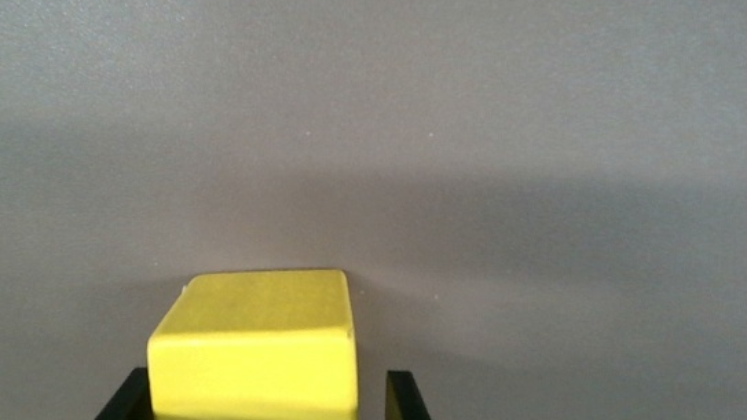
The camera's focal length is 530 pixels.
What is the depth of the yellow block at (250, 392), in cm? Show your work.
Actual size ~ 4.9 cm
Opposite edges: (151, 396), (357, 389)
Apparent size = sqrt((357 - 151)**2 + (396 - 389)**2) = 206 px
Distance from the camera = focal length * actual size / apparent size = 530 * 4.9 / 206 = 12.6 cm
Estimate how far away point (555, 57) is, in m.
0.158
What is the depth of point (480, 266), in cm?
17.0
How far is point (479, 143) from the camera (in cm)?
16.3
